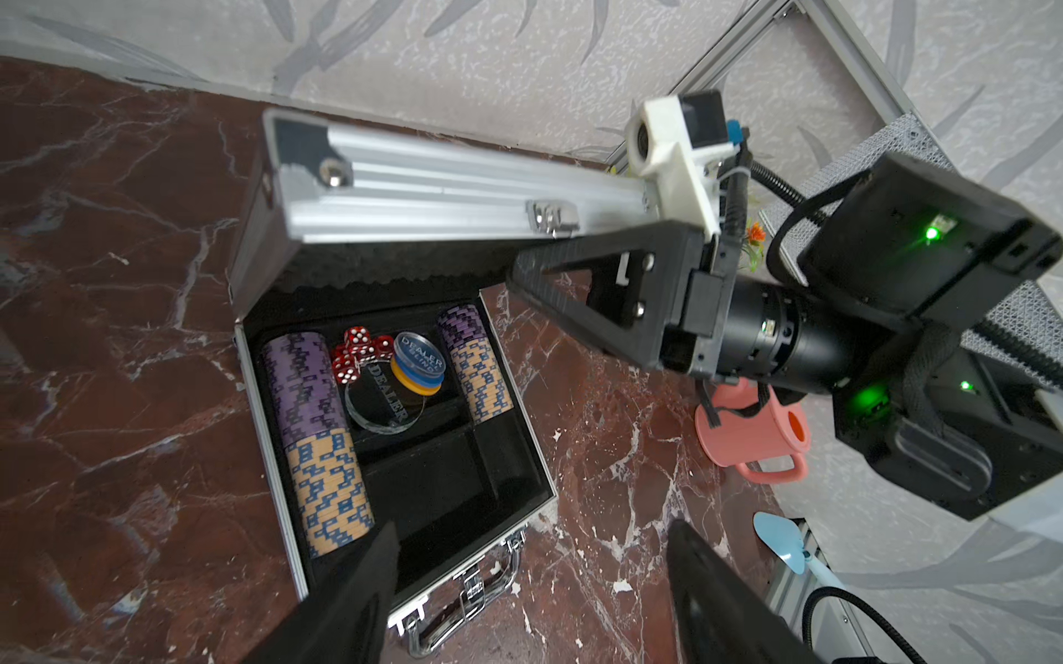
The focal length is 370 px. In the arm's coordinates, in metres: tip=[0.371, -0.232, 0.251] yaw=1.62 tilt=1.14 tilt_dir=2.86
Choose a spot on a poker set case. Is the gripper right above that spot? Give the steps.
Poker set case: pixel (356, 236)
Spot straight below the gripper: (335, 567)
Gap right in the image ≈ -0.057 m (measured parallel to the ground, though from here the point appears right of the landing spot)
Gap up in the image ≈ 0.077 m
Image right, in the arm's axes = (cos(yaw), sin(yaw)) = (cos(1.62), sin(1.62)) = (-0.049, 0.999)
Image up, in the arm's axes = (-sin(yaw), cos(yaw)) = (-0.999, -0.049)
Move = gap right * image right + gap up * image up = -0.057 * (-0.049, 0.999) + 0.077 * (-0.999, -0.049) = (-0.074, -0.061) m
Target = tip + move = (0.371, -0.232) + (-0.074, -0.061) = (0.297, -0.293) m
Distance to move = sqrt((-0.074)^2 + (-0.061)^2) = 0.096 m
Lined up (within 0.02 m)? 0.096 >= 0.02, so no
